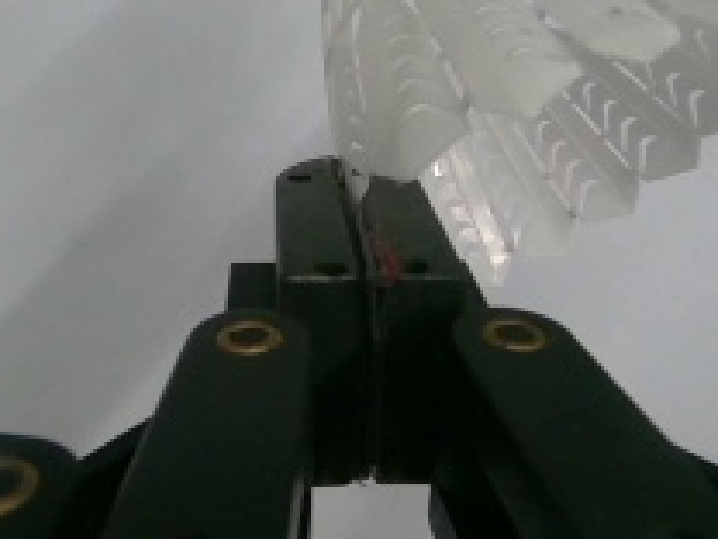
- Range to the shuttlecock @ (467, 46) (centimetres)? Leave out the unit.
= 10.2
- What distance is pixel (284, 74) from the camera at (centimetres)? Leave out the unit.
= 18.4
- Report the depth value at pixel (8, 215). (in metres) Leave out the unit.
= 0.155
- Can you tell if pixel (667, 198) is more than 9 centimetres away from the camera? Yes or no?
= Yes
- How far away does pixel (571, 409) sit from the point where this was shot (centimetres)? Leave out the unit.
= 7.0
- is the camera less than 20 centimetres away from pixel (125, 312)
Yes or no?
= Yes
